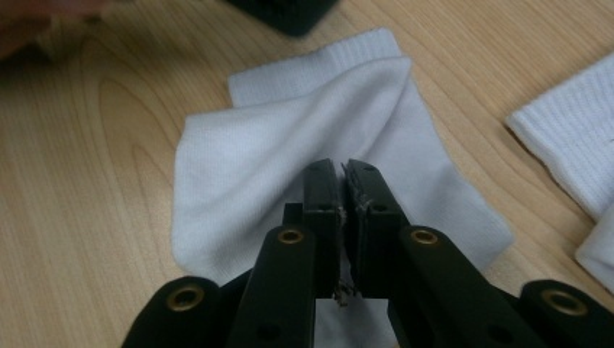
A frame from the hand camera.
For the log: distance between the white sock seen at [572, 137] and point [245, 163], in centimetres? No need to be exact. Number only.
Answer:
12
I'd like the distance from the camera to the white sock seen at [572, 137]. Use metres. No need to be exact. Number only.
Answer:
0.11
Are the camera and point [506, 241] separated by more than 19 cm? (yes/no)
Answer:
No
